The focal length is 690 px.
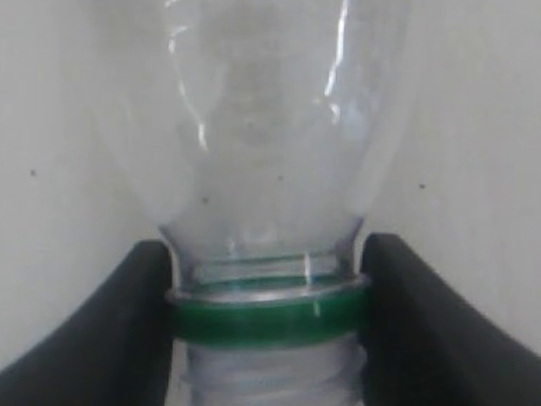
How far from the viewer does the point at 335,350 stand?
11.2 cm

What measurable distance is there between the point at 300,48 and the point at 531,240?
0.063 m

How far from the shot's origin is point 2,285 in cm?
14.1

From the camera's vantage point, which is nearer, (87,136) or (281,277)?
(281,277)

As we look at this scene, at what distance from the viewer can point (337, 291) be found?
0.359 feet

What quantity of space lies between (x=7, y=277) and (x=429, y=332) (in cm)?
9.0

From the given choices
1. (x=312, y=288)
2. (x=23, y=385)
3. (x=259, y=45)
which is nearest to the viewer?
(x=23, y=385)

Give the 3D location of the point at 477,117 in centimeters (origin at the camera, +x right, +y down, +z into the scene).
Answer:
(4.4, -1.8, 14.8)

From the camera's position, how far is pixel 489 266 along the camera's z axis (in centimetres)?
14.6

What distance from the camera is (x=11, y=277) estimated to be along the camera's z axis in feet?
0.464

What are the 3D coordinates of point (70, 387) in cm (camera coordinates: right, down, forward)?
(-2.2, 2.0, 7.8)

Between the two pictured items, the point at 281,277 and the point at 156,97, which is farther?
the point at 156,97

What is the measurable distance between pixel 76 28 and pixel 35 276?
52 mm

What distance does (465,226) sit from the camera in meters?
0.146

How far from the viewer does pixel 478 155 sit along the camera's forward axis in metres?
0.147

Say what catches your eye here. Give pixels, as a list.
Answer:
- green ring [267,316]

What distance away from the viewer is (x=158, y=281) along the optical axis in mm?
114
